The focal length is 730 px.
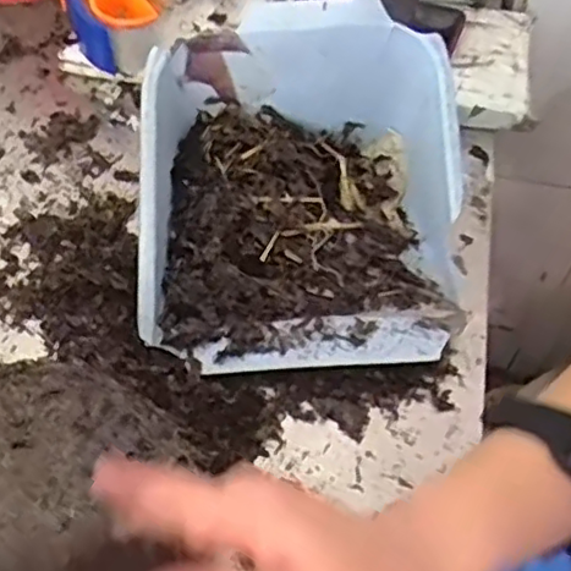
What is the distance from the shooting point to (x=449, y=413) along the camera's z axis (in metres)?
0.555

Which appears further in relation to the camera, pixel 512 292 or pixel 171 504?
pixel 512 292

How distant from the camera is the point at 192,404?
0.534m

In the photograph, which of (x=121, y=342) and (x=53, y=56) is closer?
(x=121, y=342)

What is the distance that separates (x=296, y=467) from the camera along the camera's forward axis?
521 mm

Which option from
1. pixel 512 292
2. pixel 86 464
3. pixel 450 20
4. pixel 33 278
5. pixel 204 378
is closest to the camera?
pixel 86 464

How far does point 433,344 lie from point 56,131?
414 mm

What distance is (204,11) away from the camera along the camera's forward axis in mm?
777

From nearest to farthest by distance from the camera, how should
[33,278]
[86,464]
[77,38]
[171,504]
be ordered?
1. [171,504]
2. [86,464]
3. [33,278]
4. [77,38]

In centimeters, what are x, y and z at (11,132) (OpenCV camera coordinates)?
(-27.8, -15.5, 70.0)

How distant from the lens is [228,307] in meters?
0.570

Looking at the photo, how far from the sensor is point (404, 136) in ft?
2.181

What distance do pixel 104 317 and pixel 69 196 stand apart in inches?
5.84

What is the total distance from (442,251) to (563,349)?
81.6cm

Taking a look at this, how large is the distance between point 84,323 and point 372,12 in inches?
13.50

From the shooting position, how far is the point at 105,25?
0.691m

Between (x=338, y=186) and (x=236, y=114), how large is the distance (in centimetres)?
10.9

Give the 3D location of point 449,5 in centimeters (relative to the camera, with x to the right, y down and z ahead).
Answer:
(17.9, -31.2, 82.6)

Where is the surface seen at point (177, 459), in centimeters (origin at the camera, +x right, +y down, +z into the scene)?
(-6.6, 10.5, 44.2)

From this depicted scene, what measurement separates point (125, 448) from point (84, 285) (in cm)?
19.1

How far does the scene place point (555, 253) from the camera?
3.874ft

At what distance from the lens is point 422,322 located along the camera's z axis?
1.885 feet

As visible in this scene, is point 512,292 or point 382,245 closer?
point 382,245
